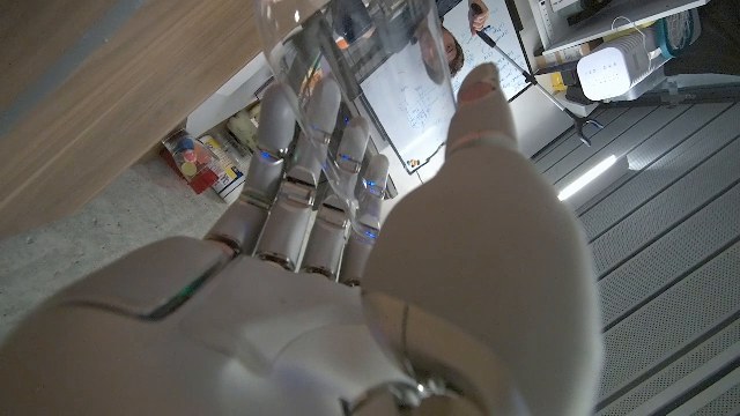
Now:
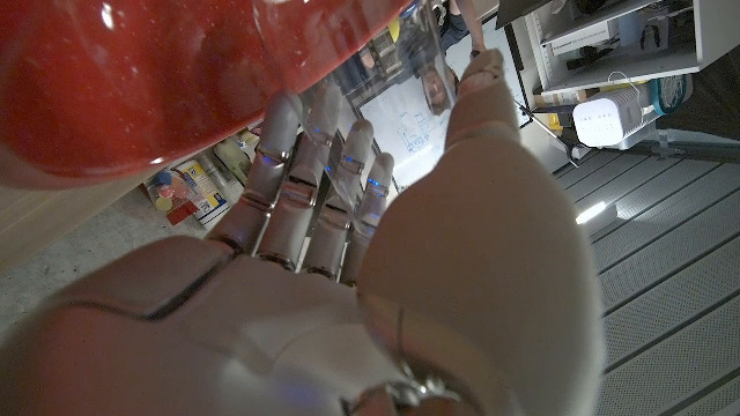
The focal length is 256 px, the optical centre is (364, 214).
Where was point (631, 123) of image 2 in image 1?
[638, 69]
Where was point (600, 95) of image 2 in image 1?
[604, 45]
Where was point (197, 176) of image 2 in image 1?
[214, 149]
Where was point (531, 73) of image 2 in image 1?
[531, 34]
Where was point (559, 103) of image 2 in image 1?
[561, 61]
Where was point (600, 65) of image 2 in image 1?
[602, 15]
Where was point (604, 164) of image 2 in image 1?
[612, 120]
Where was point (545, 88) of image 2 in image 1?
[546, 47]
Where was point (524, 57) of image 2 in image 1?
[523, 17]
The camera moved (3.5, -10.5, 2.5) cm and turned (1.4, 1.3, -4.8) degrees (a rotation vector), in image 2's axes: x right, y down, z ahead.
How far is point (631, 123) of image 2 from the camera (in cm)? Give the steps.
Same point in image 1: (638, 69)
Lens distortion: small, but non-square pixels can throw off triangulation
Estimated depth ≈ 153.9 cm
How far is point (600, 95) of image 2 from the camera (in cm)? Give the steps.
Same point in image 1: (604, 45)
Lens distortion: small, but non-square pixels can throw off triangulation
Estimated depth ≈ 159.2 cm
